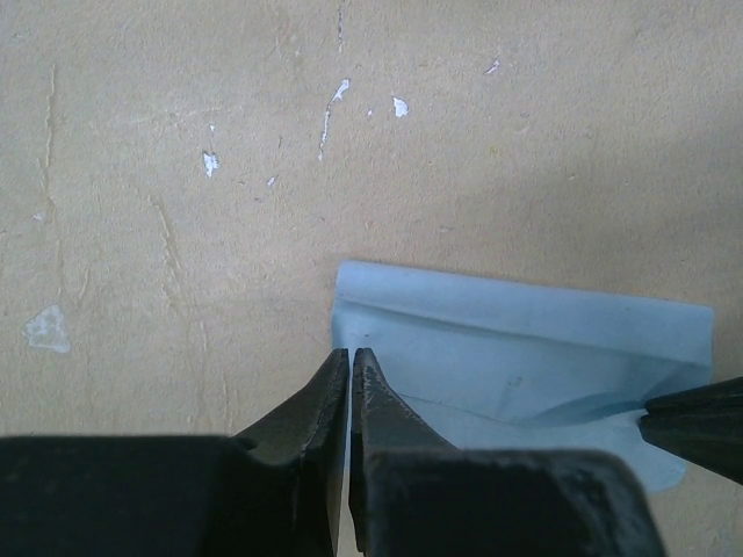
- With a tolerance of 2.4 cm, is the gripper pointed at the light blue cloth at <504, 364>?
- no
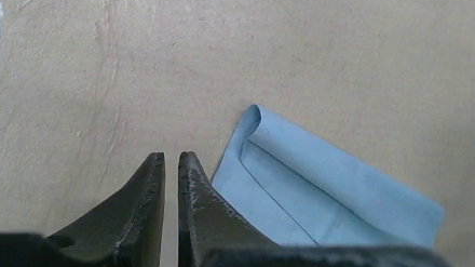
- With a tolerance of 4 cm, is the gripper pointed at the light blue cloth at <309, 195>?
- no
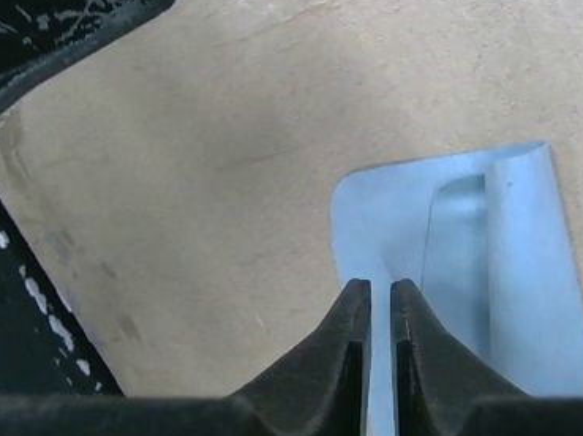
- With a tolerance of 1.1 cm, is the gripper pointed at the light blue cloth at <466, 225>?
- no
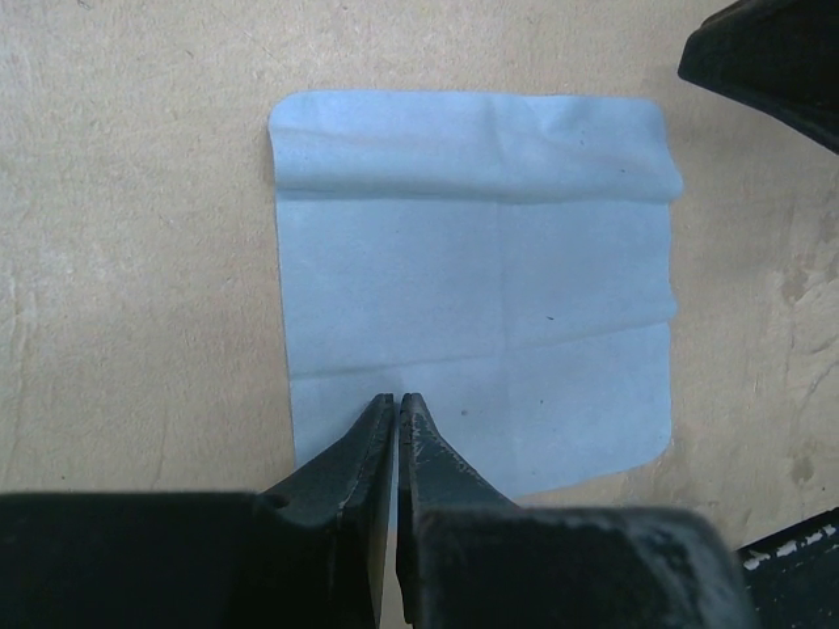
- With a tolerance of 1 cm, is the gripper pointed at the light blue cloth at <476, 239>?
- no
